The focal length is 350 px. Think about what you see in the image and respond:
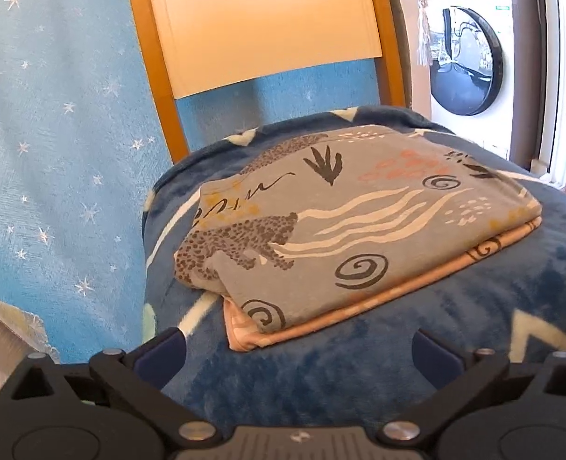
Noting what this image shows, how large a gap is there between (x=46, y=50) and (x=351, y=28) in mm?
441

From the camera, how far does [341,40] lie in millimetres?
463

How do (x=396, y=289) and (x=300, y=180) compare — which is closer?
(x=396, y=289)

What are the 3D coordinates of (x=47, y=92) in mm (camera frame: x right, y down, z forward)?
(-317, -187, 360)

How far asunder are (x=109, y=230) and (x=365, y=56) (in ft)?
1.56

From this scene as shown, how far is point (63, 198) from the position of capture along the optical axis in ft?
1.39

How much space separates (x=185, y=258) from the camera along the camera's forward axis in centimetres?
26.1

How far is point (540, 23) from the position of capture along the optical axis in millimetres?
855

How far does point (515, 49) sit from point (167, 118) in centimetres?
121.4

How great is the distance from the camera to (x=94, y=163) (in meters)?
0.44

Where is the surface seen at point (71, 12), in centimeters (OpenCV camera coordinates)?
(-28.6, -29.4, 33.2)

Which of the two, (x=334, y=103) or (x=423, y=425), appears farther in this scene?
(x=334, y=103)

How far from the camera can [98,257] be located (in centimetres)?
48.5

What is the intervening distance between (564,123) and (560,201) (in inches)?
43.54

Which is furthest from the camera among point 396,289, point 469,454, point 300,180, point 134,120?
point 134,120

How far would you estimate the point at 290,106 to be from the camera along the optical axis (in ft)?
1.84

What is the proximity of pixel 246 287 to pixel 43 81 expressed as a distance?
15.86 inches

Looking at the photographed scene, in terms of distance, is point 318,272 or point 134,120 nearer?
point 318,272

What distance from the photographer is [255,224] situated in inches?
10.60

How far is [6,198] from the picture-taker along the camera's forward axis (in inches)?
14.57

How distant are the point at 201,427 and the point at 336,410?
5.11 inches

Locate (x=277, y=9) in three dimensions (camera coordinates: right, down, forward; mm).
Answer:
(-11, -305, 409)

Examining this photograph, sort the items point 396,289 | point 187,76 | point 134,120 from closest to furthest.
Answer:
point 396,289
point 187,76
point 134,120
